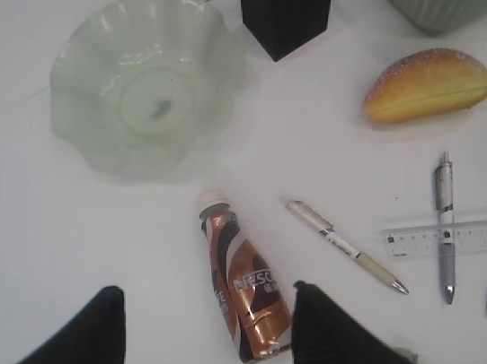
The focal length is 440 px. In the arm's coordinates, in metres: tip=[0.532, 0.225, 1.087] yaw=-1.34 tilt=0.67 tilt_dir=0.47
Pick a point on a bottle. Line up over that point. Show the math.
Bottle: at (256, 313)
Going straight down, the gripper lands at: (261, 326)
Gap right in the picture ≈ -0.004 m
Gap up in the picture ≈ 0.010 m
Picture right, in the arm's axes = (cos(yaw), sin(yaw)) = (cos(-1.34), sin(-1.34)) = (0.229, -0.973)
Picture up, in the arm's axes = (-sin(yaw), cos(yaw)) = (0.973, 0.229)
Move = gap right · picture right + gap up · picture up = -0.004 · (0.229, -0.973) + 0.010 · (0.973, 0.229) = (0.009, 0.006) m
Target = tip + move = (0.532, 0.225) + (0.009, 0.006) = (0.541, 0.231) m
Length of the move = √(0.009² + 0.006²) = 0.011 m
Lined up before moving (within 0.02 m)? 0.011 < 0.02, so yes
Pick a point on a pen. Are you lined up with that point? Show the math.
Pen: at (314, 220)
Going straight down, the gripper lands at: (261, 326)
Gap right in the picture ≈ 0.053 m
Gap up in the picture ≈ 0.104 m
Picture right, in the arm's axes = (cos(yaw), sin(yaw)) = (cos(-1.34), sin(-1.34)) = (0.229, -0.973)
Picture up, in the arm's axes = (-sin(yaw), cos(yaw)) = (0.973, 0.229)
Move = gap right · picture right + gap up · picture up = 0.053 · (0.229, -0.973) + 0.104 · (0.973, 0.229) = (0.113, -0.028) m
Target = tip + move = (0.532, 0.225) + (0.113, -0.028) = (0.645, 0.197) m
Length of the move = √(0.113² + (-0.028)²) = 0.116 m
Lined up (within 0.02 m)? 0.116 ≥ 0.02, so no
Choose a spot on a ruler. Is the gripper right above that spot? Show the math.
Ruler: at (408, 242)
Going straight down, the gripper lands at: (261, 326)
Gap right in the picture ≈ 0.139 m
Gap up in the picture ≈ 0.080 m
Picture right, in the arm's axes = (cos(yaw), sin(yaw)) = (cos(-1.34), sin(-1.34)) = (0.229, -0.973)
Picture up, in the arm's axes = (-sin(yaw), cos(yaw)) = (0.973, 0.229)
Move = gap right · picture right + gap up · picture up = 0.139 · (0.229, -0.973) + 0.080 · (0.973, 0.229) = (0.110, -0.117) m
Target = tip + move = (0.532, 0.225) + (0.110, -0.117) = (0.642, 0.108) m
Length of the move = √(0.110² + (-0.117)²) = 0.161 m
Lined up (within 0.02 m)? 0.161 ≥ 0.02, so no
